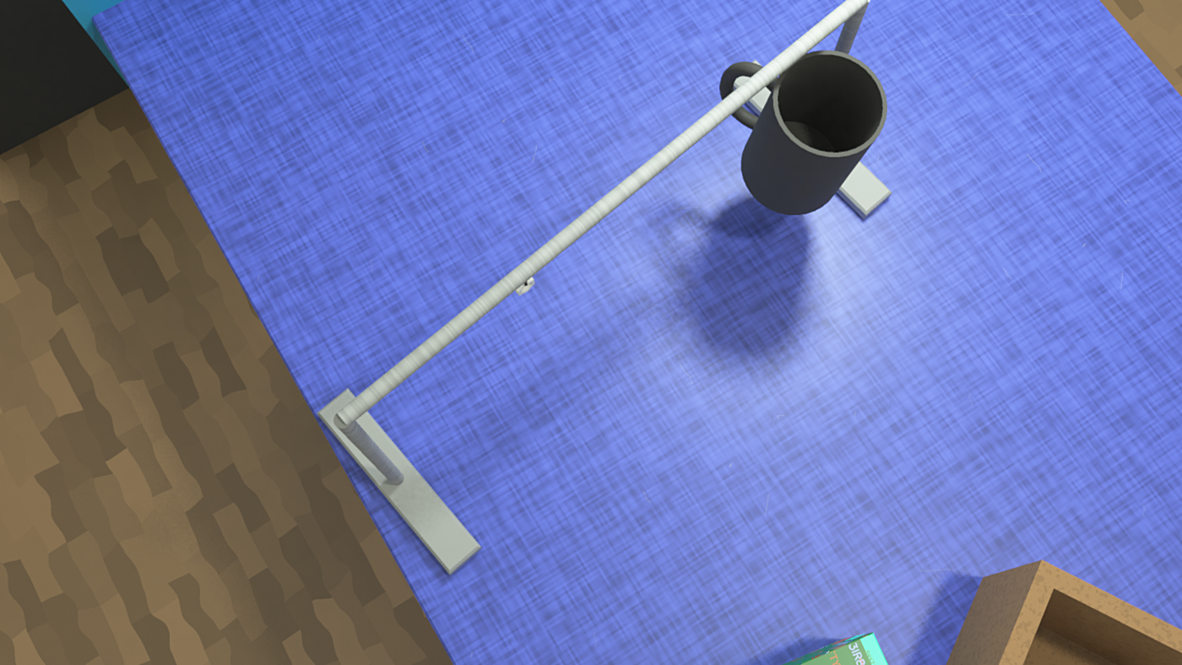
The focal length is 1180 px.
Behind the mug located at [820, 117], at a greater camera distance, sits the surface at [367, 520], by 35.0 inches.
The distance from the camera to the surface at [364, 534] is 68.7 inches.
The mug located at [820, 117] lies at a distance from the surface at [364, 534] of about 43.8 inches.
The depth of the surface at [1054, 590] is 29.7 inches.
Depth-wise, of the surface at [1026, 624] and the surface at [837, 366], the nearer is the surface at [1026, 624].
